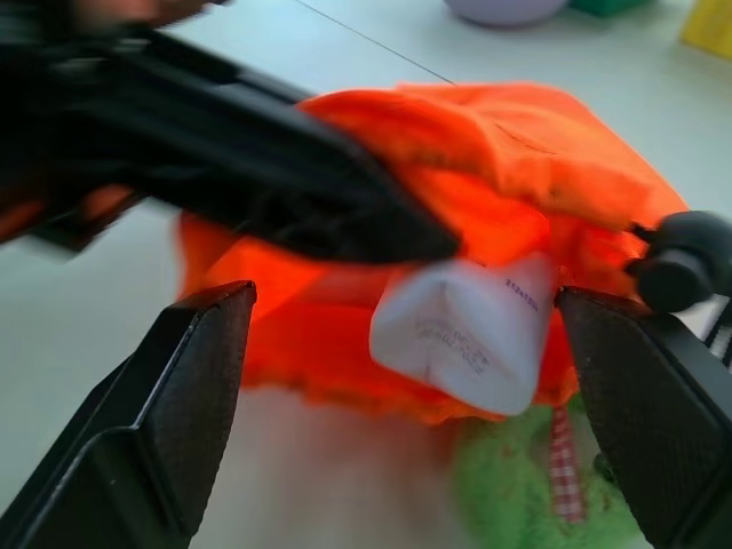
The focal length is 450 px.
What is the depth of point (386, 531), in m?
0.131
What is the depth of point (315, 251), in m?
0.094
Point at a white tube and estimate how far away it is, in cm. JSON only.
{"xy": [463, 332], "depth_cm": 9.8}
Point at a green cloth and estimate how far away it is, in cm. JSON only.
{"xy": [526, 486], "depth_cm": 13.8}
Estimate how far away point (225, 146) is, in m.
0.081
